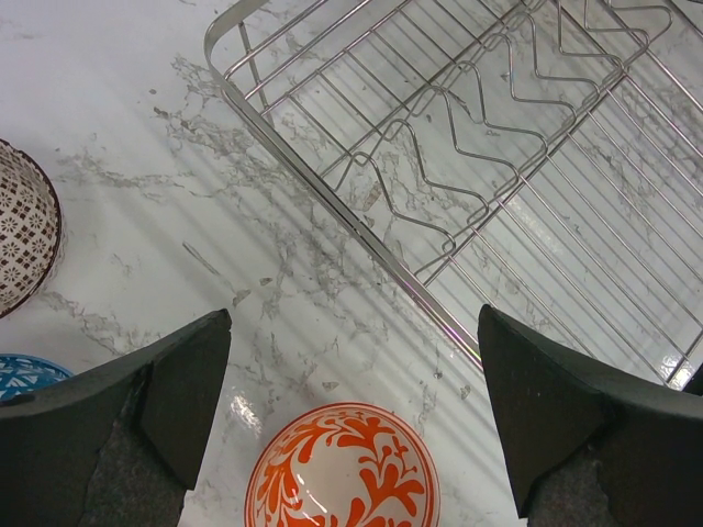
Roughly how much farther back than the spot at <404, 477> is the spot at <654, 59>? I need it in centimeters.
The depth of the spot at <654, 59> exceeds that of the spot at <404, 477> by 12.8 cm.

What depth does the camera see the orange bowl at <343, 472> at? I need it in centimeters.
The distance from the camera to the orange bowl at <343, 472> is 29.6 cm.

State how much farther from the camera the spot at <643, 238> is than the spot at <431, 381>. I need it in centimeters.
The difference in camera distance, the spot at <643, 238> minus the spot at <431, 381>, is 5.0 cm.

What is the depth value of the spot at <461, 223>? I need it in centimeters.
The spot at <461, 223> has a depth from the camera of 35.1 cm.

